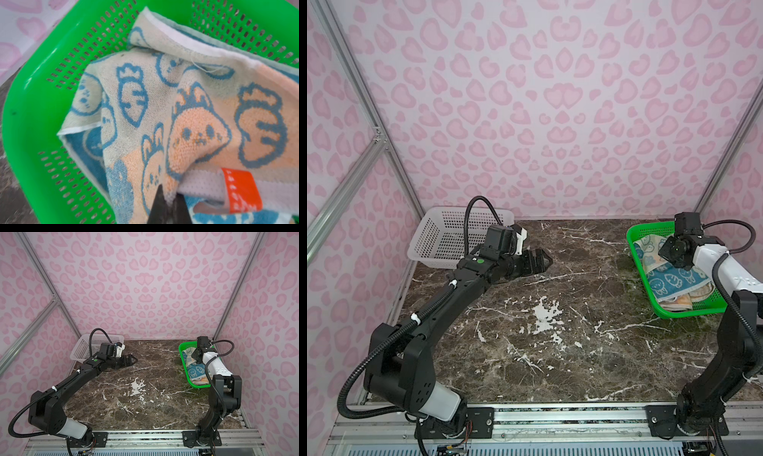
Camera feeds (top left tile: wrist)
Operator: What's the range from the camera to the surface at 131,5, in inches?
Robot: 6.6 inches
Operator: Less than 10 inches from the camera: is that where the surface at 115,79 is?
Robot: yes
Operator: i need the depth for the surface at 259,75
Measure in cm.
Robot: 10.4 centimeters
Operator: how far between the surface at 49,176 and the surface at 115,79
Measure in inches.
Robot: 4.5 inches
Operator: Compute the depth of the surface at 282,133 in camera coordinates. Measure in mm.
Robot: 103 millimeters
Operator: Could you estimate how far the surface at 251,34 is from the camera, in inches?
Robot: 5.1 inches
